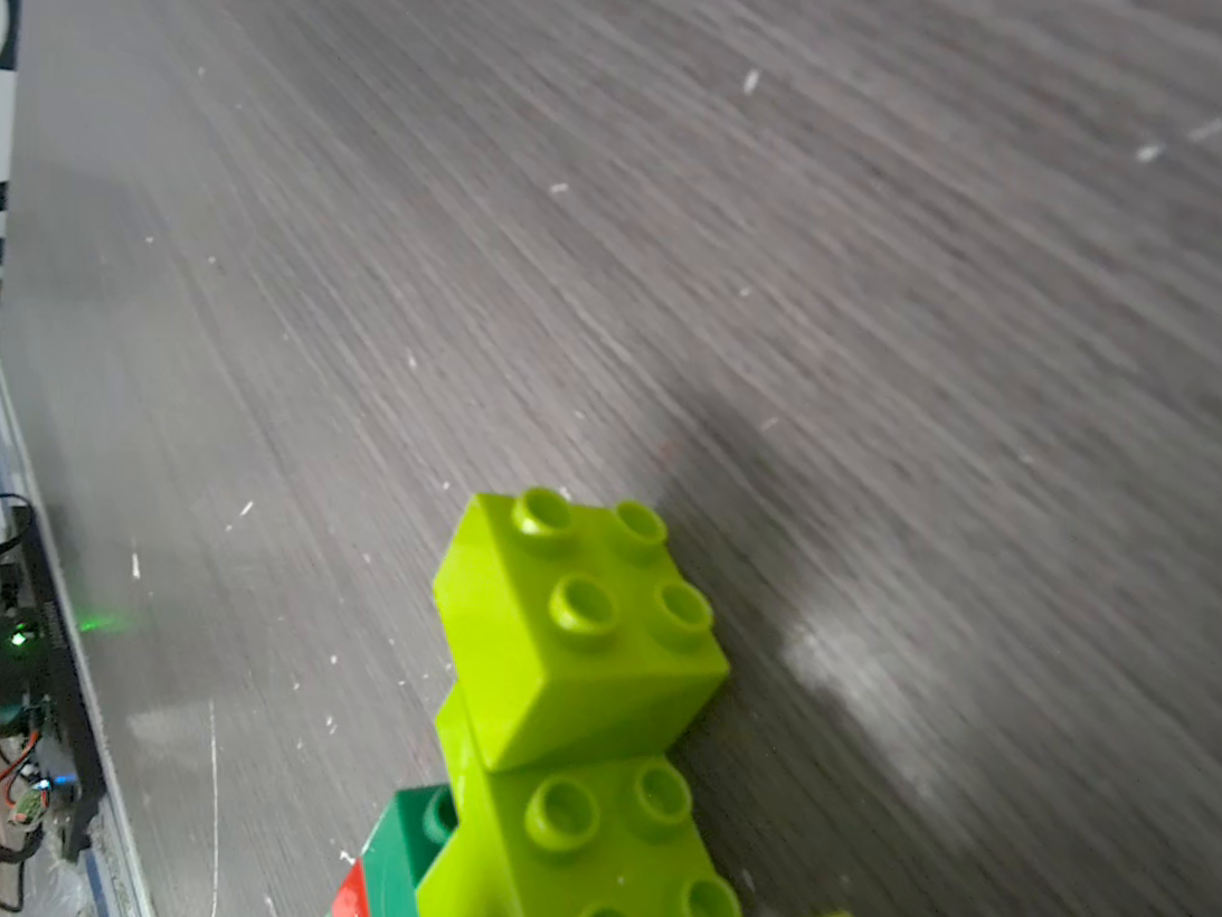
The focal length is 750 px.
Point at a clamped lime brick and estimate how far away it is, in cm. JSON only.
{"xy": [588, 658], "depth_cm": 9.5}
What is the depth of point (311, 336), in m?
0.204
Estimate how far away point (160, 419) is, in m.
0.295
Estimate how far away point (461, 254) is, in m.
0.158
